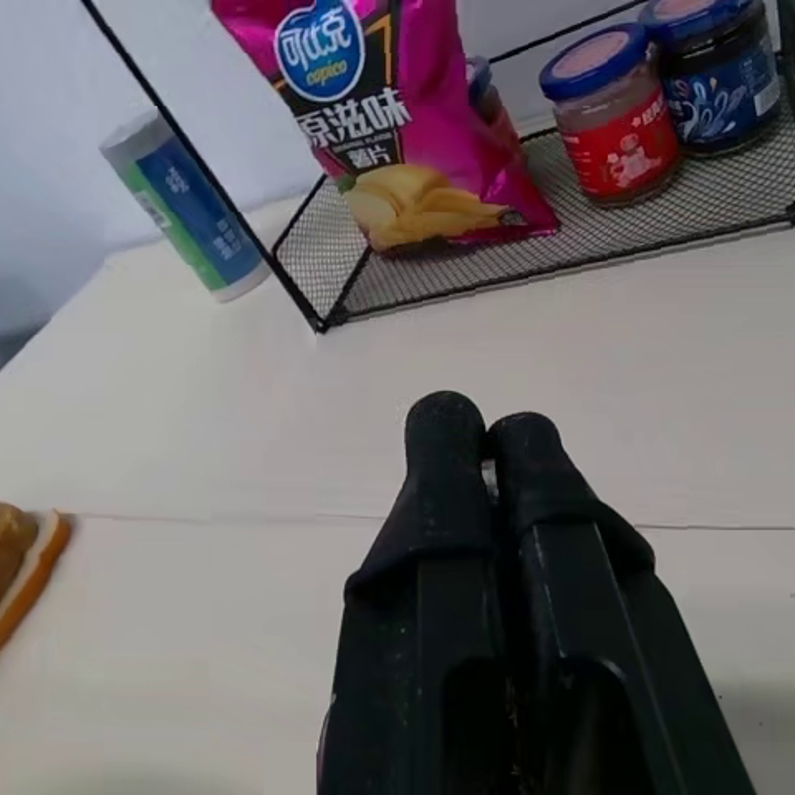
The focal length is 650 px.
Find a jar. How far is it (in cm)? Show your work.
Pixel: (600, 83)
Edge pixels: (585, 38), (648, 195)
Span in the image = √((648 − 585)² + (195 − 38)²) = 169 px
True span ≈ 9.4 cm
Depth = focal length × true span ÷ span in the image = 650 × 9.4 ÷ 169 = 36.2 cm
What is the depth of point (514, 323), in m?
0.356
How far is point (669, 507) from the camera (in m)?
0.236
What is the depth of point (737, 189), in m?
0.341
